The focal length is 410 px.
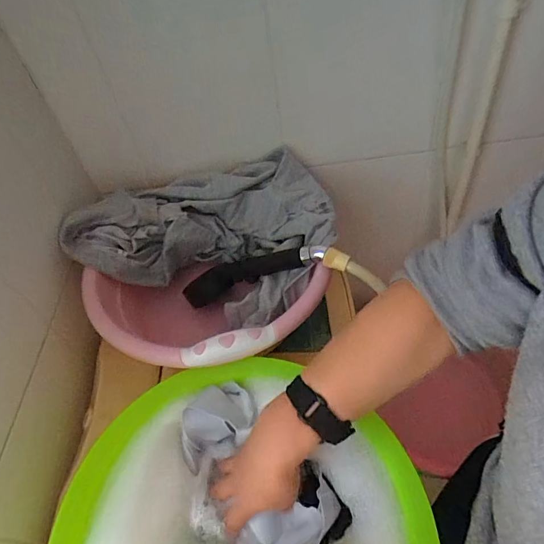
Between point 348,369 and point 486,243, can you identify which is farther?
point 348,369

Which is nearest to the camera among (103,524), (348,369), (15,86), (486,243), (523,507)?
(523,507)

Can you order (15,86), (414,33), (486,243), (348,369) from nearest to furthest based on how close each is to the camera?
(486,243) < (348,369) < (414,33) < (15,86)

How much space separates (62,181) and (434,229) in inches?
26.69

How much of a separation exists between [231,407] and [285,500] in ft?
0.422

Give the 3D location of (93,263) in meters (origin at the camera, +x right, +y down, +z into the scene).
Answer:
(-0.266, -0.013, 0.602)

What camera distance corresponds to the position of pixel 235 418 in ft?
1.611

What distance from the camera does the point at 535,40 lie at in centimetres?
57.8

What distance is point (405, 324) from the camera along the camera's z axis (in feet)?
1.154

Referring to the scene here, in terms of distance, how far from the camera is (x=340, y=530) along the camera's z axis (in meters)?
0.428

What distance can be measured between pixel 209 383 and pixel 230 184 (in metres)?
0.328

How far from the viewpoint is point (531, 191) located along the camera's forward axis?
0.293m

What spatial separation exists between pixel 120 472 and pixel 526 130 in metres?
0.781

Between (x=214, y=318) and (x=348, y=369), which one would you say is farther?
(x=214, y=318)

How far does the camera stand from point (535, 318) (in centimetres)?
28.2

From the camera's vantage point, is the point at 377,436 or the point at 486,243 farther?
the point at 377,436

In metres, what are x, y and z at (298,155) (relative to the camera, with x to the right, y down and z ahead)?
(0.045, -0.198, 0.693)

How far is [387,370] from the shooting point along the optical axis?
359 mm

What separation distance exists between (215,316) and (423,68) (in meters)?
0.473

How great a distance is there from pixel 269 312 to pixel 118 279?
245mm

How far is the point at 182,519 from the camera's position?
44.9 centimetres

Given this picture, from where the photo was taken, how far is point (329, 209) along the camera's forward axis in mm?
619

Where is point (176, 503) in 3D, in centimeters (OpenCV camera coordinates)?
(-10.7, 25.9, 45.6)
